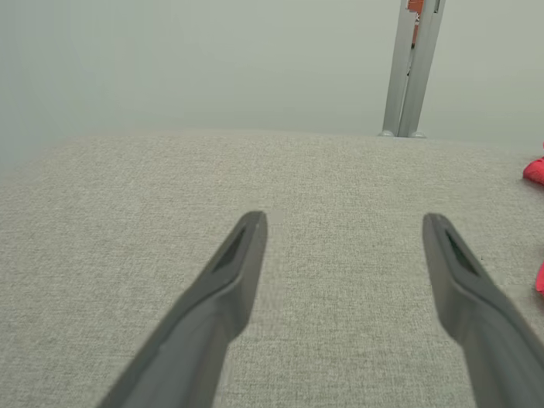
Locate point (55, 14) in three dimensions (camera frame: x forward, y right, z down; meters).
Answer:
(0.679, -0.360, -0.318)

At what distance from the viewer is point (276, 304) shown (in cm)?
22.5

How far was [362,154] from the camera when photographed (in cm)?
38.2

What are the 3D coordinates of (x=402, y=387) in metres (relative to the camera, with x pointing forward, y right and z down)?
(0.180, 0.065, 0.092)

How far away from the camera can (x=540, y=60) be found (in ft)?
2.08

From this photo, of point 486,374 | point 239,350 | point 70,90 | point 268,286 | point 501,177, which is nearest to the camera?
point 486,374

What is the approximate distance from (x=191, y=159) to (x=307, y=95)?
1.334 ft

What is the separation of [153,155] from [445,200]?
279 millimetres

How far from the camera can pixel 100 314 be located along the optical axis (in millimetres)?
228

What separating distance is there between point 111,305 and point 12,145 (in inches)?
29.33

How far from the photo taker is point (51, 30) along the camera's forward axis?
69.4cm

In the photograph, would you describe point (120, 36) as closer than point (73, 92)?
Yes

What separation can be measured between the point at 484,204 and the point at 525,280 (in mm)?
88

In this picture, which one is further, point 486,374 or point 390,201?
point 390,201

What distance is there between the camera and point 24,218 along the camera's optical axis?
1.028 feet

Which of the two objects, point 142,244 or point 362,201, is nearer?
point 142,244

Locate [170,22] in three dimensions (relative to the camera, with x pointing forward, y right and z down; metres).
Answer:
(0.671, -0.170, -0.309)

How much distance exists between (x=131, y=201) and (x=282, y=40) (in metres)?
0.47

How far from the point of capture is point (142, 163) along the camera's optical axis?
0.38 metres

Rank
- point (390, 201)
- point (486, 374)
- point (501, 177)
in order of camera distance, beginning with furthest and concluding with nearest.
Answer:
1. point (501, 177)
2. point (390, 201)
3. point (486, 374)

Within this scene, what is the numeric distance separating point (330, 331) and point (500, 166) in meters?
0.28

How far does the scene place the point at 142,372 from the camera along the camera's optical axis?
0.213 feet

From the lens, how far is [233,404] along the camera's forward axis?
18.2 cm
